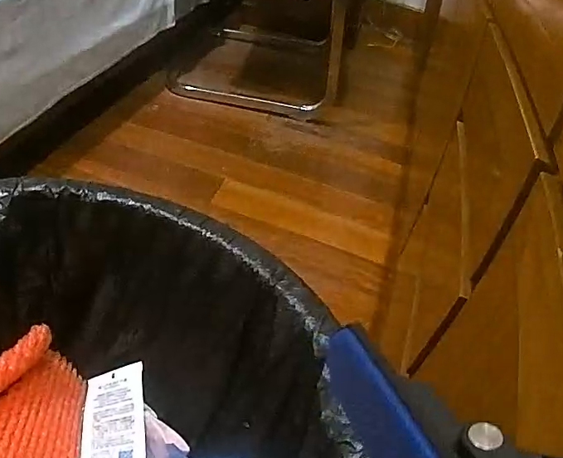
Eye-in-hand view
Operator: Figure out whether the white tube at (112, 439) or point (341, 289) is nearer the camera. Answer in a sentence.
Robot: The white tube at (112, 439) is in front.
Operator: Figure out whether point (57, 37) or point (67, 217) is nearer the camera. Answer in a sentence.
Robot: Point (67, 217) is in front.
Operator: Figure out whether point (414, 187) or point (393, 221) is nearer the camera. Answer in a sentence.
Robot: Point (414, 187) is in front.
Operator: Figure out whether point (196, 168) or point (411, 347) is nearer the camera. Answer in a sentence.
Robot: Point (411, 347) is in front.
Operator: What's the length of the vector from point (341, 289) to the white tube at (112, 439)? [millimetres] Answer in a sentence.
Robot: The distance is about 736 millimetres.
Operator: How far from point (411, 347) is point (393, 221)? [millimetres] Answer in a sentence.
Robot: That's roughly 639 millimetres.
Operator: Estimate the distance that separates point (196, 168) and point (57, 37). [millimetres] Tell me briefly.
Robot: Around 441 millimetres.
